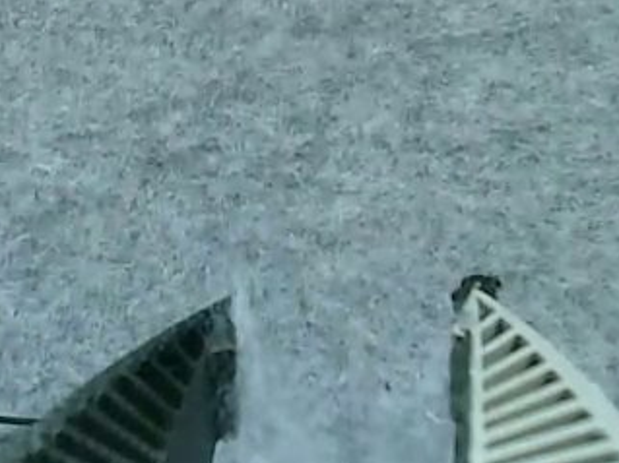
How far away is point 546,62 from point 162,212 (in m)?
0.09

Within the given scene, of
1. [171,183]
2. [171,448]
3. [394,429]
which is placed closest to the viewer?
[171,448]

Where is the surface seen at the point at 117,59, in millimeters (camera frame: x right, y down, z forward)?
(-45, -41, 202)

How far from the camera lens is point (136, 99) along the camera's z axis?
19.8 centimetres

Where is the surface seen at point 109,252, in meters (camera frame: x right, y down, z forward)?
(-0.043, 0.005, 0.187)

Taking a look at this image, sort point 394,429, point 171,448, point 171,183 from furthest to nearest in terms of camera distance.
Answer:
point 171,183, point 394,429, point 171,448

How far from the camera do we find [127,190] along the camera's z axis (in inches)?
7.54

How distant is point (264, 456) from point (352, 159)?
0.209ft

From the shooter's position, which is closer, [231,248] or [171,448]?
[171,448]

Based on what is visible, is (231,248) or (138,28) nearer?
(231,248)

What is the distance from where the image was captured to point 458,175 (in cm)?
18.5

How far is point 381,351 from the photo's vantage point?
175mm

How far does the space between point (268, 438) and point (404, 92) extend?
0.08 m

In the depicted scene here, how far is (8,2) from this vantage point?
0.21 metres

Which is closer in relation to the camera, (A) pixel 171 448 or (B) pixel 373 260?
(A) pixel 171 448

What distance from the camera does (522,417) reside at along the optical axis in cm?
10.6

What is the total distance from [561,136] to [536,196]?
0.047 feet

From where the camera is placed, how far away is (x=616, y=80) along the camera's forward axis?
18.8cm

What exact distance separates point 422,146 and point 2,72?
10.0 centimetres

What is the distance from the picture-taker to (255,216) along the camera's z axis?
186 mm

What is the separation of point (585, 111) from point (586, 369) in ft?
0.18

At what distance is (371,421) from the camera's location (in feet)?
0.56

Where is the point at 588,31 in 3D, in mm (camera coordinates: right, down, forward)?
(60, -43, 192)
